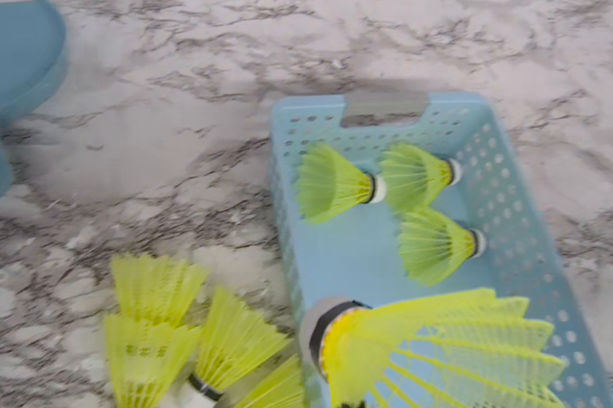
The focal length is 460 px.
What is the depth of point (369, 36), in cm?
54.2
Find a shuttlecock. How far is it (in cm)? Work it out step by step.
Position in the image: (239, 340)
Edges: (177, 400), (255, 311)
Apparent span = sqrt((255 - 177)^2 + (400 - 311)^2) = 118 px
Actual span: about 7.8 cm
Distance = focal length * actual span / apparent span = 460 * 7.8 / 118 = 30.4 cm
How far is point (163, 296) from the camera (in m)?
0.309
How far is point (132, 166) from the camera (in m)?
0.389
